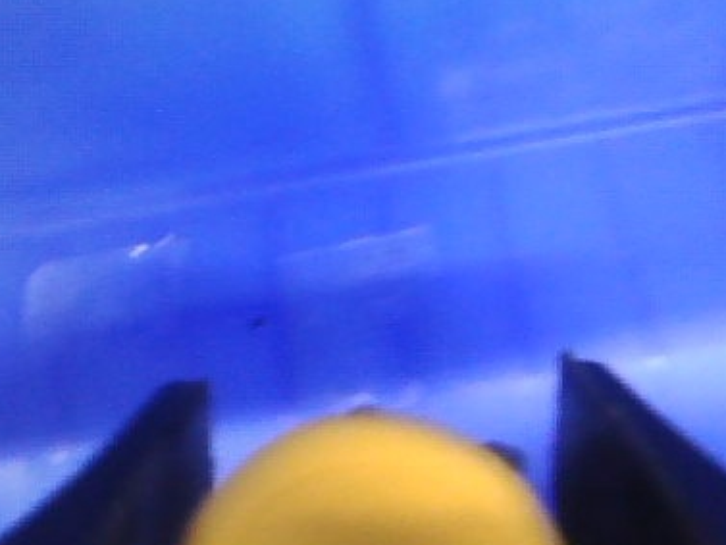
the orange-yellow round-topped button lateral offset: left: 0.2 cm
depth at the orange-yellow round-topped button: 8.7 cm
